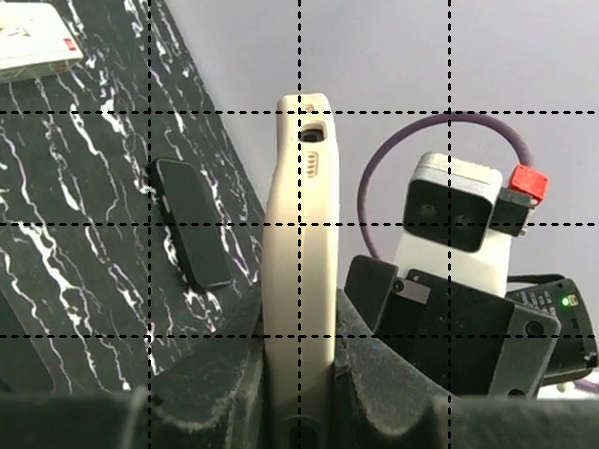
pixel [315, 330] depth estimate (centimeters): 9.4
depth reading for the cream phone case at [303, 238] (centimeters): 9.5
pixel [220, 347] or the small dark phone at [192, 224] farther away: small dark phone at [192, 224]
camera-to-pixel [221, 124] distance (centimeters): 79.6
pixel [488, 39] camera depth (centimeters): 69.3
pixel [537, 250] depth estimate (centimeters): 72.8
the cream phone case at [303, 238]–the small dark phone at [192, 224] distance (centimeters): 52.9
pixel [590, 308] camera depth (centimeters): 72.3
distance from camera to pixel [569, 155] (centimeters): 69.0
